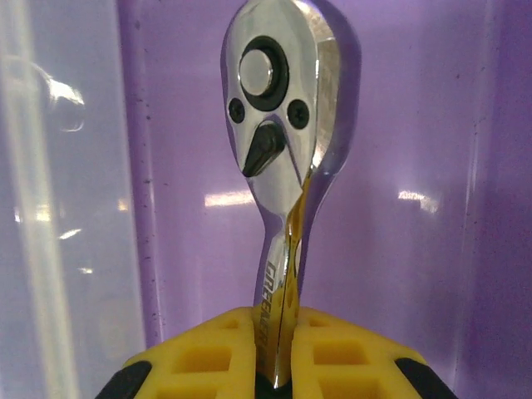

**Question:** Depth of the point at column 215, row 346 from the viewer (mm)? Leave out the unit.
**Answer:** 71

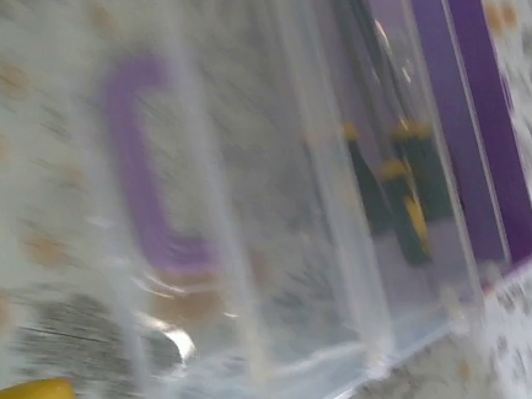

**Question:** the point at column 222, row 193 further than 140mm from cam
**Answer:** Yep

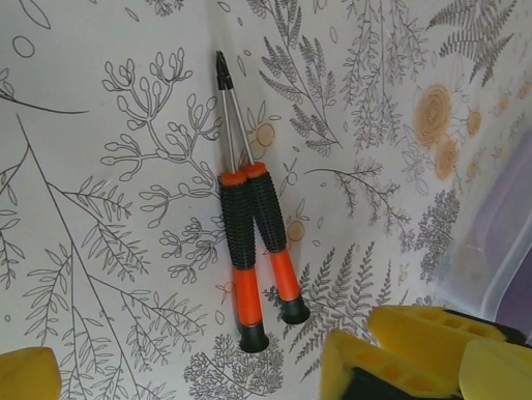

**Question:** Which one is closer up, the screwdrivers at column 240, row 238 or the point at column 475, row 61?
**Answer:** screwdrivers at column 240, row 238

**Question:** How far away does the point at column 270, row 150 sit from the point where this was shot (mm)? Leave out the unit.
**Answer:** 196

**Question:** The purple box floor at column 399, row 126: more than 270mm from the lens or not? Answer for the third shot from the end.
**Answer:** Nope

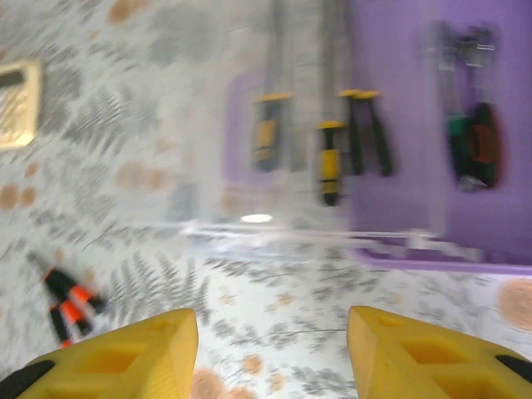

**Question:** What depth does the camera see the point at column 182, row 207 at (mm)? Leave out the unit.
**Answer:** 361

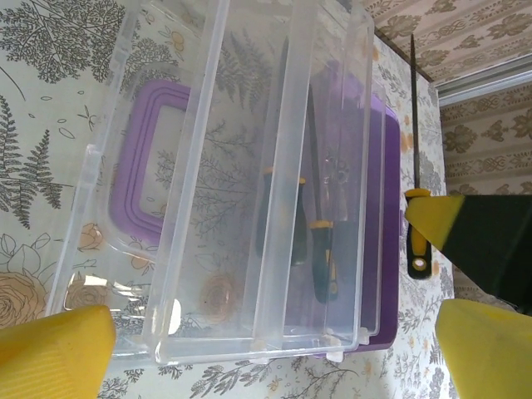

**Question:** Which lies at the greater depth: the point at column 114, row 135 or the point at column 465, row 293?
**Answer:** point at column 465, row 293

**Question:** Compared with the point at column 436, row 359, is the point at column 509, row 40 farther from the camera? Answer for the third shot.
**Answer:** Yep

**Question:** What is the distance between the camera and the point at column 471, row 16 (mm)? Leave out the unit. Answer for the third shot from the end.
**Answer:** 270

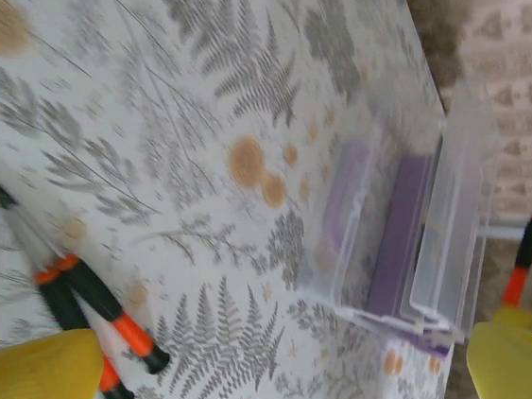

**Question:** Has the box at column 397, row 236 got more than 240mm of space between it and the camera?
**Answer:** Yep

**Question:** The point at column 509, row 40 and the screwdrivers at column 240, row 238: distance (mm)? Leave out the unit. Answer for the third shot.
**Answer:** 266

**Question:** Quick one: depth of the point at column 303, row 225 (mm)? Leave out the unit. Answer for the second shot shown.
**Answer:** 335

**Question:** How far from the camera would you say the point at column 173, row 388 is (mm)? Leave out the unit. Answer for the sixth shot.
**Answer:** 254

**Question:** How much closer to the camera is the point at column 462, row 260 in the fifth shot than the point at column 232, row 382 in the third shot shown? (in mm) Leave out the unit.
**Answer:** 38

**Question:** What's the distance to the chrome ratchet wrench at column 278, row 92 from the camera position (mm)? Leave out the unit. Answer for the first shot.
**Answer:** 74

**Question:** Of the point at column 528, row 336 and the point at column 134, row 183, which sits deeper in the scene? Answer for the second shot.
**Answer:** point at column 528, row 336

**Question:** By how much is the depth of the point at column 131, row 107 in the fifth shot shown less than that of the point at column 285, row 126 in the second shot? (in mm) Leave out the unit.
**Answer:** 100

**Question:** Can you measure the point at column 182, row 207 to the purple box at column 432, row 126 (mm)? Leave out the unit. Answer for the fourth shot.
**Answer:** 264

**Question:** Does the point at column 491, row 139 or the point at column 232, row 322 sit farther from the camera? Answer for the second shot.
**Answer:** point at column 491, row 139

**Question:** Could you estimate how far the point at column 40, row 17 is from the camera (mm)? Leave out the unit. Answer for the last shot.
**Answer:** 189

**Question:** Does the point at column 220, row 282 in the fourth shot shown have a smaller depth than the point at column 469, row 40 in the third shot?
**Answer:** Nope

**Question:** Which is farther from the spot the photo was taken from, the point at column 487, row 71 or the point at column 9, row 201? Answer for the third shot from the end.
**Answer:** point at column 9, row 201

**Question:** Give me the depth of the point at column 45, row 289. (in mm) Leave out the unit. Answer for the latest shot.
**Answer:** 185

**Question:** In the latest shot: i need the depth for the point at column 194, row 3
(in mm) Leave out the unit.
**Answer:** 257

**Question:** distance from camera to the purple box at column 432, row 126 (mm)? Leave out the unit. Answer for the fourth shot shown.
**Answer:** 289

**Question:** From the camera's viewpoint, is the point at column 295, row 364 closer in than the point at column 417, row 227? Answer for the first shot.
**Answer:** Yep

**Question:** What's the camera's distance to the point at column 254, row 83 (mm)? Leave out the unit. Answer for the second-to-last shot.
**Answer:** 331

